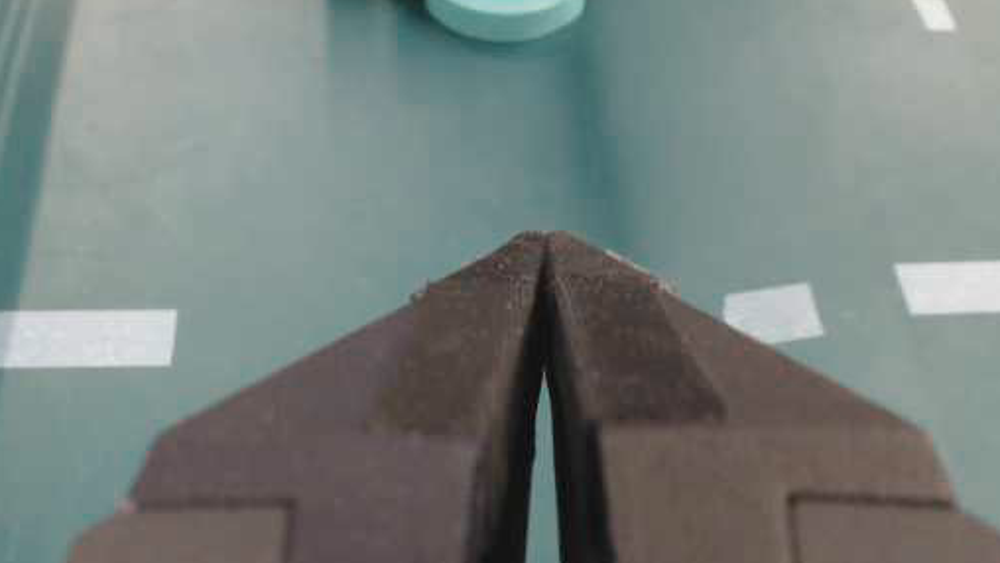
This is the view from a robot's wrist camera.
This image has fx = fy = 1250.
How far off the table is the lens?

256 mm.

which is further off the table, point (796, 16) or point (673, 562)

Point (673, 562).

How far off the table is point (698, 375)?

190 mm.

